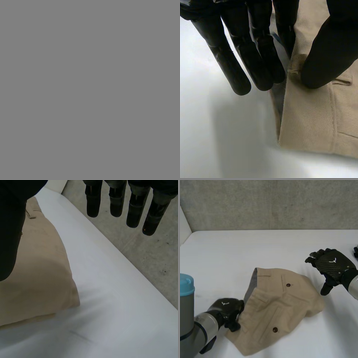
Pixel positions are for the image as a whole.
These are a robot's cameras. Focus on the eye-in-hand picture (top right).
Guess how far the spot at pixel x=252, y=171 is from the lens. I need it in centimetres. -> 18.7 cm
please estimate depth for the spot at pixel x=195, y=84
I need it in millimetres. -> 234 mm
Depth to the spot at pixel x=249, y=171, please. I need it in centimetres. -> 18.7 cm
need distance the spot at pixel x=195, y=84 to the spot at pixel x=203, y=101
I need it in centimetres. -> 3.3 cm
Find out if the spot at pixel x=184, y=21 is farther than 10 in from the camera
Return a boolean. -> True
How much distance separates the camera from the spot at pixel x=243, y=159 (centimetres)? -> 19.3 cm
